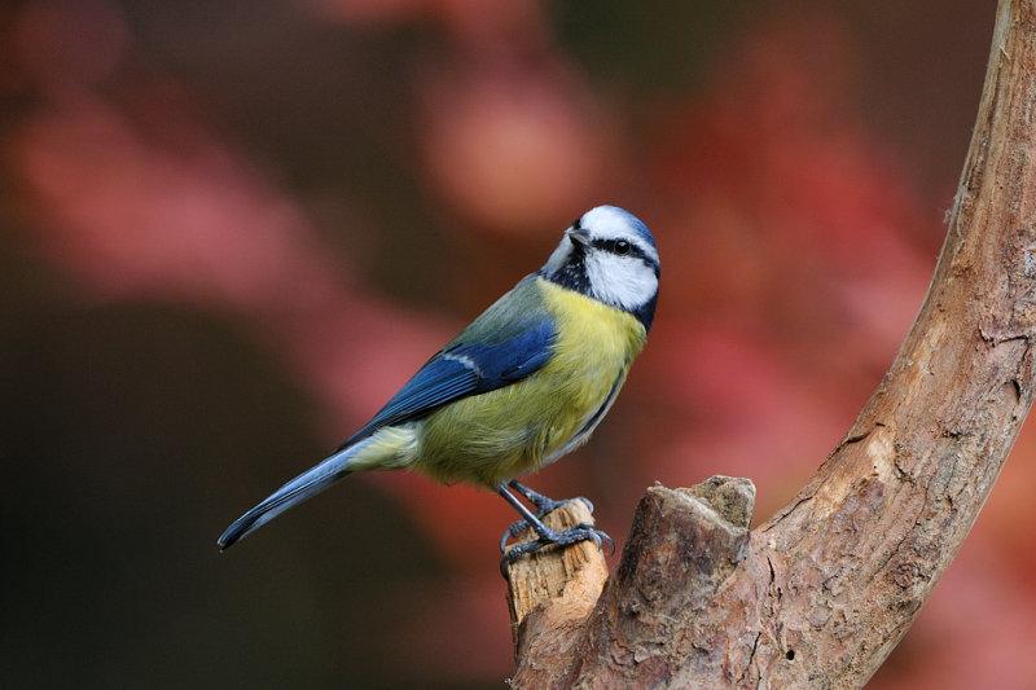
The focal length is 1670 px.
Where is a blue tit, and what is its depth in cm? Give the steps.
Location: (513, 381)
Edge pixels: (222, 548), (657, 260)
Size in pixels = √((657 - 222)² + (548 - 260)²) = 522 px
Real size ≈ 11.0 cm
Depth = focal length × real size / size in pixels = 1670 × 11.0 / 522 = 35.2 cm
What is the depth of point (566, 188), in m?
0.36
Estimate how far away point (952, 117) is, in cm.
39.0
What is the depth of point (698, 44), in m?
0.40
